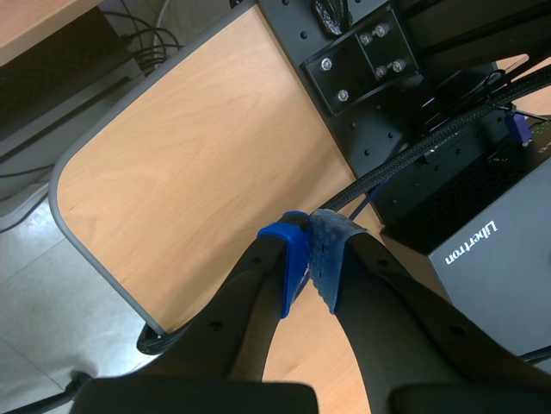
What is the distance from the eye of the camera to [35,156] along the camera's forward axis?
510 mm

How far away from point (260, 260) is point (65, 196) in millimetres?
248

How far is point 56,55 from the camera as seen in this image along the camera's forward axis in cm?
40.0

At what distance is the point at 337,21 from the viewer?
0.948 ft

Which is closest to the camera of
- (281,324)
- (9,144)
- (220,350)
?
(220,350)

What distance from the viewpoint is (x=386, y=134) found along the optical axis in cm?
33.1

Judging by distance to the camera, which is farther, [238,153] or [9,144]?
[9,144]

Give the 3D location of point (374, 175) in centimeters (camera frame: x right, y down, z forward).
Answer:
(8.4, -3.3, 29.4)

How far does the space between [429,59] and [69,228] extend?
1.032ft

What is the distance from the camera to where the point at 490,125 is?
357 millimetres

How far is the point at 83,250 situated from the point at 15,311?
1.040 m

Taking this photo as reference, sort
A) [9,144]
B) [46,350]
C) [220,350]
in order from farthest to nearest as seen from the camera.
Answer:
[46,350] → [9,144] → [220,350]

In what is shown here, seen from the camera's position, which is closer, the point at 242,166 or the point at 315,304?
the point at 242,166

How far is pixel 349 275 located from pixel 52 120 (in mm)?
515

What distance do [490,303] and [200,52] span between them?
345 mm

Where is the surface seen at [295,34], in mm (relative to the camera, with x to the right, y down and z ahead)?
(15, -155, 291)

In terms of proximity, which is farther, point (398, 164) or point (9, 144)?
point (9, 144)

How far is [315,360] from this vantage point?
372 millimetres

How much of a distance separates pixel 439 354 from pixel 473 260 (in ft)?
0.918

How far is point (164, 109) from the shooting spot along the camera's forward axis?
0.281 metres

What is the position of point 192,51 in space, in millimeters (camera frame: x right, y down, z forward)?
(-71, -134, 277)

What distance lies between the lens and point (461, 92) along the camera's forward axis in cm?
28.1

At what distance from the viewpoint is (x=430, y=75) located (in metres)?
0.258
